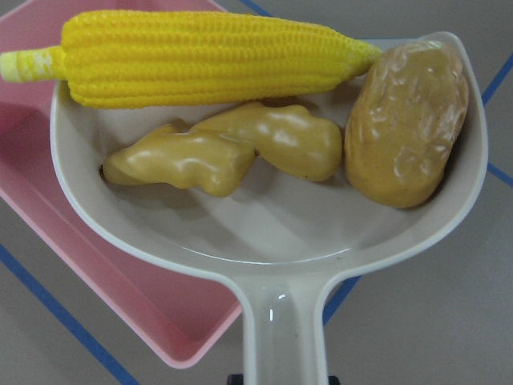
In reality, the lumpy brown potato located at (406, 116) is 5 cm wide.
